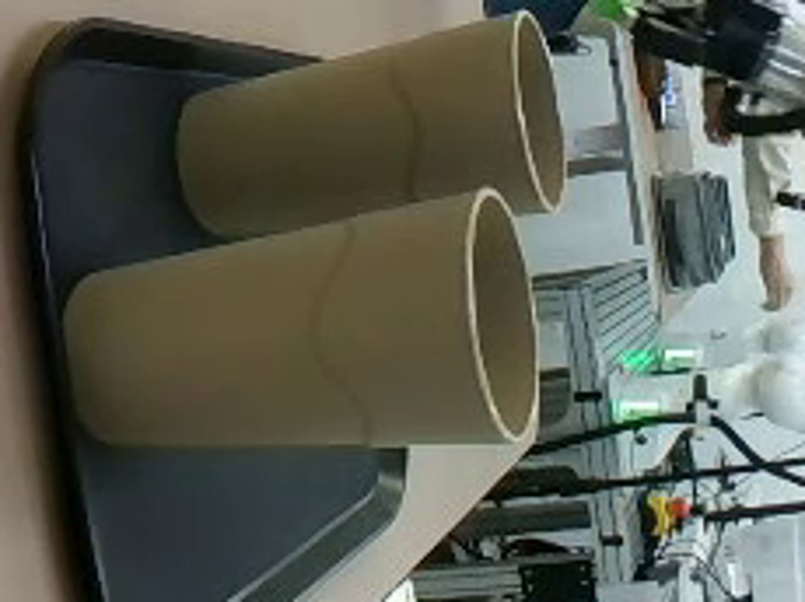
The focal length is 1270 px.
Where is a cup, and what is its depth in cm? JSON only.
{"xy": [376, 327], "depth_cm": 38.4}
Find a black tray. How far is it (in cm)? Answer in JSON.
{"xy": [197, 544], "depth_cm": 50.8}
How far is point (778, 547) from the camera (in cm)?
247.2
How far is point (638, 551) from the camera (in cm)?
243.4
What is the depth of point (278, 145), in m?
0.517
